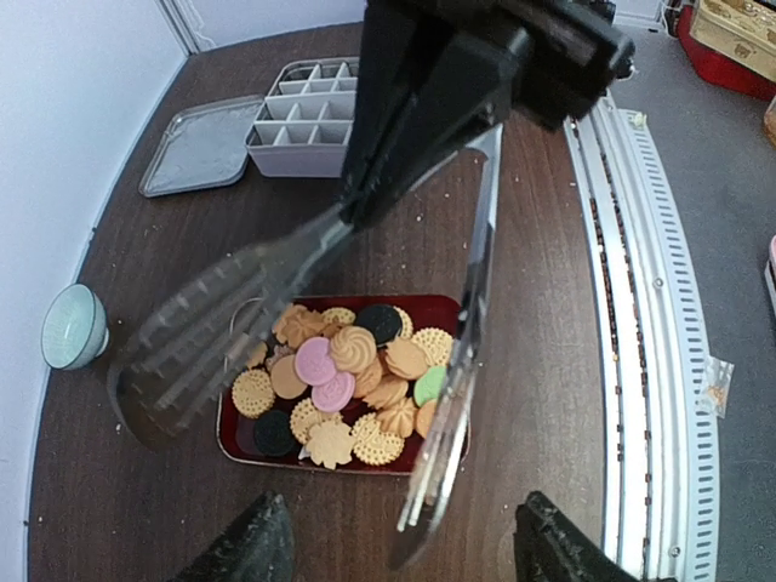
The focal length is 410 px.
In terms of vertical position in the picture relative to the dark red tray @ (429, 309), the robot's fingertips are further down.
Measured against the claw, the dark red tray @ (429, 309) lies right.
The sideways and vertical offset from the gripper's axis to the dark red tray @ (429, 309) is 2.6 cm to the right and 8.2 cm down.
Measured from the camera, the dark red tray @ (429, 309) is 39.5 cm away.
